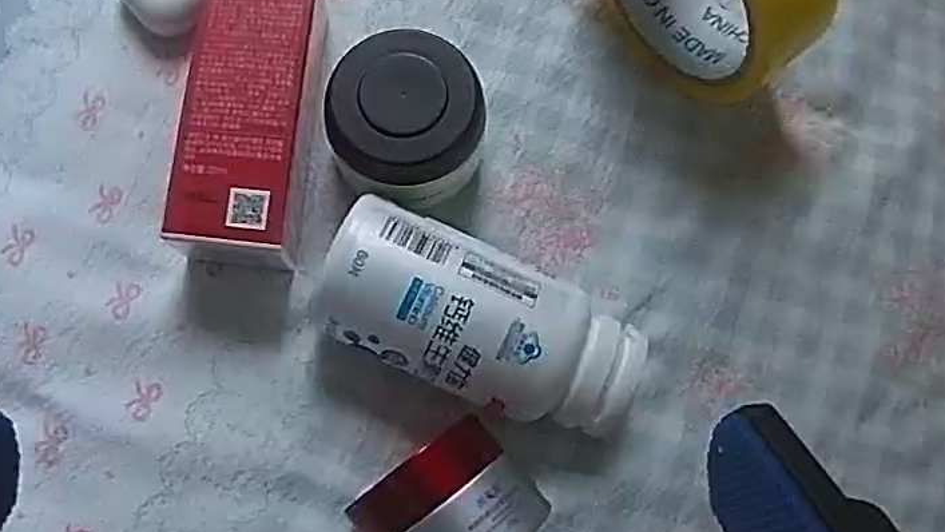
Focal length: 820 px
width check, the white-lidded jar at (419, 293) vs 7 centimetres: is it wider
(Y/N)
N

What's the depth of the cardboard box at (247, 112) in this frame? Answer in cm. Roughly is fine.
27 centimetres

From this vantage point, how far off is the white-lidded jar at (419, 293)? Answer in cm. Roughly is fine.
24 centimetres

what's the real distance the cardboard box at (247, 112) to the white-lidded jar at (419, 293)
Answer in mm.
82 millimetres

